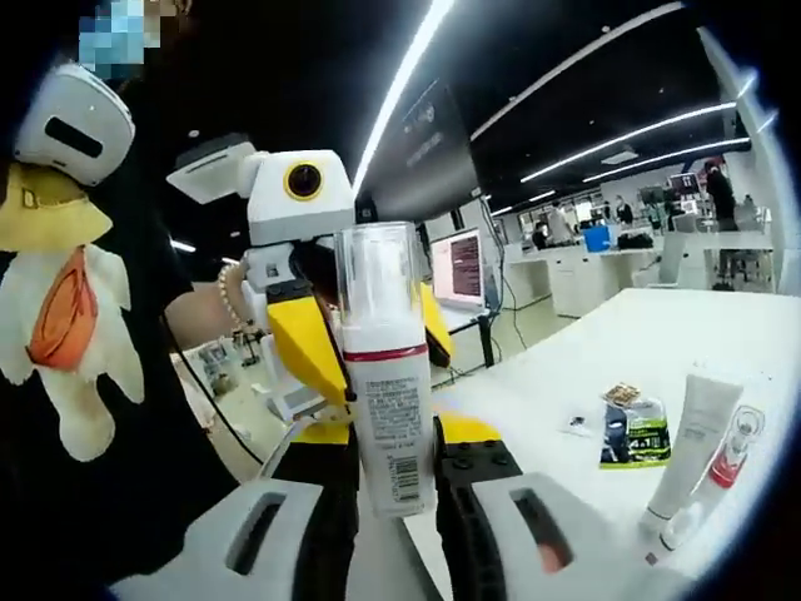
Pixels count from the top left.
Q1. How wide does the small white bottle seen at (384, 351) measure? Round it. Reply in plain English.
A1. The small white bottle seen at (384, 351) is roughly 0.03 m across.

